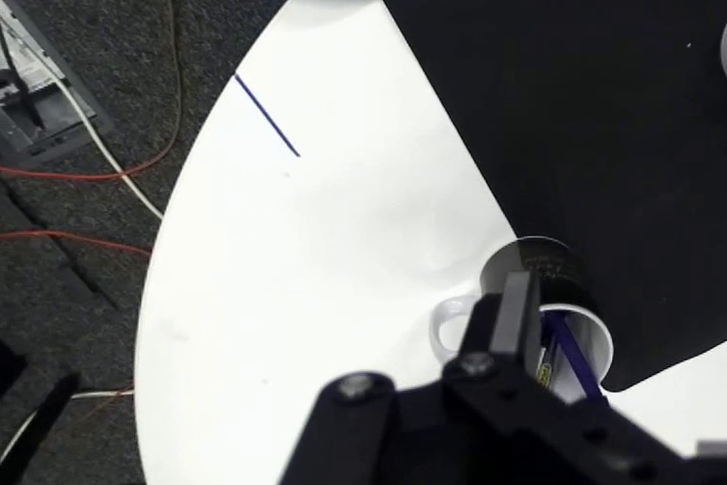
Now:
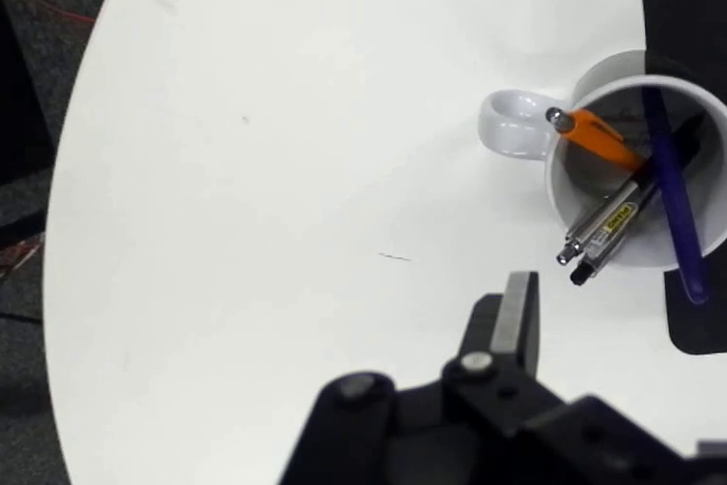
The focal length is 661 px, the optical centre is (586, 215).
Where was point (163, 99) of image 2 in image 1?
[203, 390]
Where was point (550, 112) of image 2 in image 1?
hidden
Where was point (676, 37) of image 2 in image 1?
[533, 223]
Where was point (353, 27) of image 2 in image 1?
[317, 299]
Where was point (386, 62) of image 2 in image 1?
[347, 310]
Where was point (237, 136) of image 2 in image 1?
[263, 391]
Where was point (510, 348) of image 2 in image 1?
on the gripper
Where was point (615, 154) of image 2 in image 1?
hidden
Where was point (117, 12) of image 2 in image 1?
[148, 353]
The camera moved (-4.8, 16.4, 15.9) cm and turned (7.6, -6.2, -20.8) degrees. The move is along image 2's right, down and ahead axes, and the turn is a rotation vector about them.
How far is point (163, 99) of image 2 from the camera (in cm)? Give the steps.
Same point in image 1: (203, 390)
Lens distortion: small
With the camera's turn undone = (203, 390) rotated by (-7.6, 6.2, 20.8) degrees = (232, 339)
Shift in y = 339 − 99 = 240 px
Pixels from centre = 339 − 215 = 124 px
Depth = (focal length × move down − pixels from centre × move ahead) ÷ shift = (661 × 16.4 − 124 × 15.9) ÷ 240 = (10840.4 − 1971.6) ÷ 240 = 8868.8 ÷ 240 = 37.0 cm
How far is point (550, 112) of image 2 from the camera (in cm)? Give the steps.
Same point in image 1: hidden, so can't triangulate
Estimated depth ≈ 25.0 cm
